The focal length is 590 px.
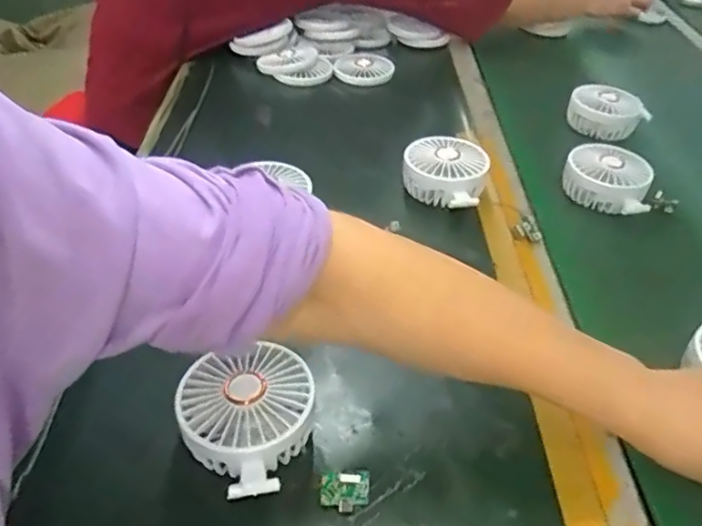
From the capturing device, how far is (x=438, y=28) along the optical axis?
895 millimetres

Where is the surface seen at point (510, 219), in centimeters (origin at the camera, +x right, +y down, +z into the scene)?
(15.4, -4.2, 57.3)

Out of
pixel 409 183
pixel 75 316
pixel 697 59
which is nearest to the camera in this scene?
pixel 75 316

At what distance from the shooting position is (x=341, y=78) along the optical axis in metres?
0.819

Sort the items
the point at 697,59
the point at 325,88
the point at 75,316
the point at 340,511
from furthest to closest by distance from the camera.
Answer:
the point at 697,59
the point at 325,88
the point at 340,511
the point at 75,316

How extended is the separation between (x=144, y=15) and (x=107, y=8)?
2.10 inches

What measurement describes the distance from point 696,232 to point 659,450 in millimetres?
416

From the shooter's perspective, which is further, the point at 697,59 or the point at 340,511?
the point at 697,59

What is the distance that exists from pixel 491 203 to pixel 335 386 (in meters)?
0.261

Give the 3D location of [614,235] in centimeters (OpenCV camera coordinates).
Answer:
(33.8, -3.6, 75.9)

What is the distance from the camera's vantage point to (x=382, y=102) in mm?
804

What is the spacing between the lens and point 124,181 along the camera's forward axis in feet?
0.851

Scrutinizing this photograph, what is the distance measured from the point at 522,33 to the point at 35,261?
93.7 cm

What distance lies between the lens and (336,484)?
367mm

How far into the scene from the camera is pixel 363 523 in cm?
36.4

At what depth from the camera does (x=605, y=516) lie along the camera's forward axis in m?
0.367

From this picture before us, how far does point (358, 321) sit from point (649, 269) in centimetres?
54.5

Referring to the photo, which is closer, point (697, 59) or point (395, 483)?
point (395, 483)

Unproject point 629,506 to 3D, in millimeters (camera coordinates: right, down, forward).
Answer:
(177, 154, 374)

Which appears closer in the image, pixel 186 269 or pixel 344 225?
pixel 186 269

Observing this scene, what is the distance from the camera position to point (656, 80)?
0.924m

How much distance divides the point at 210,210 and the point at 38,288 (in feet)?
0.259

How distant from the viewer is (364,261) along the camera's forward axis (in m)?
0.333
